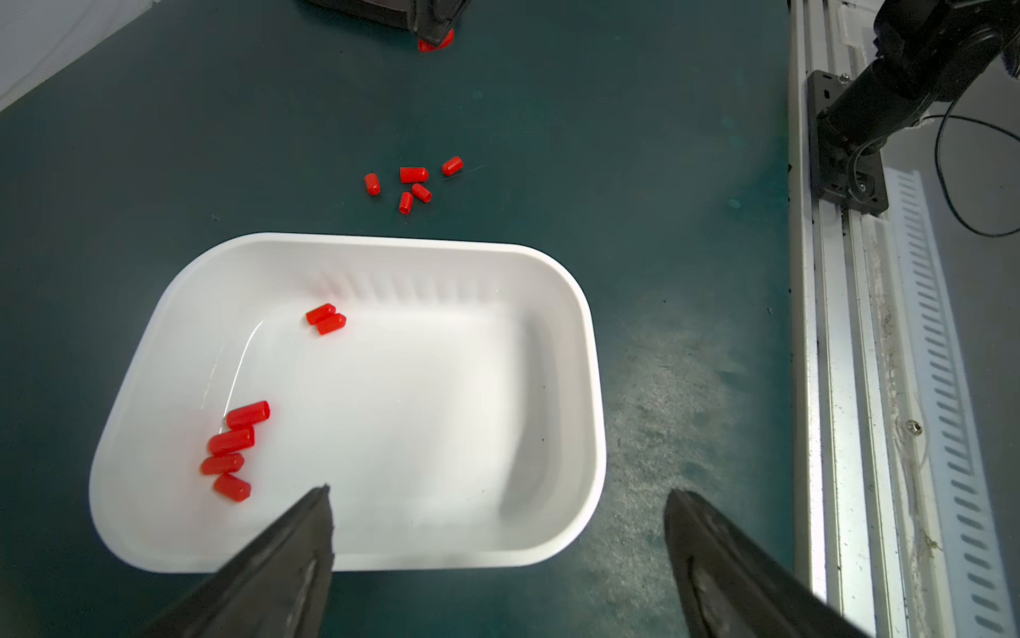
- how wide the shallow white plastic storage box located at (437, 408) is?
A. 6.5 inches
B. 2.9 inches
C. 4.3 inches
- A
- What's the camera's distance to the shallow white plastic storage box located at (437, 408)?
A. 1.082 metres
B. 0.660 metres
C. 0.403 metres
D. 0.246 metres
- D
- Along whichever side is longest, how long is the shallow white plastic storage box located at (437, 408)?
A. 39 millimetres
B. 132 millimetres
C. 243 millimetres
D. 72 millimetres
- C
